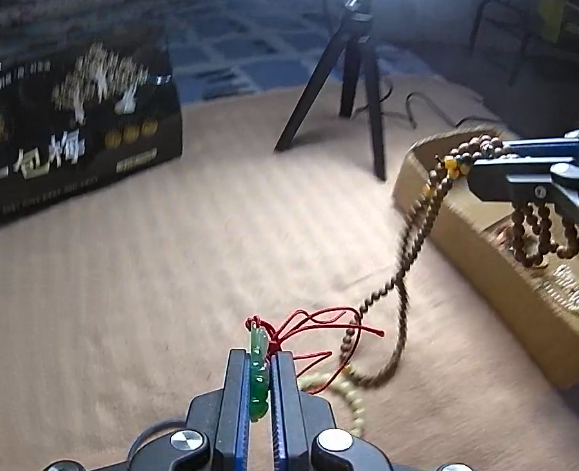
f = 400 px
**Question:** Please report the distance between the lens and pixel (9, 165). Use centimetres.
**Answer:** Roughly 31 centimetres

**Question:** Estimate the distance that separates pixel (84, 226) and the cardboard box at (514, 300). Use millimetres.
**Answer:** Roughly 388 millimetres

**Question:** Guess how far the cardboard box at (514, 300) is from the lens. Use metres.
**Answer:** Roughly 0.28 metres

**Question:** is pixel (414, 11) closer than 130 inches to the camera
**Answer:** Yes

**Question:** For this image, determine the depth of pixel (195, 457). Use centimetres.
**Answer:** Roughly 7 centimetres

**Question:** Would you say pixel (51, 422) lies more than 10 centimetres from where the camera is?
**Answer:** Yes

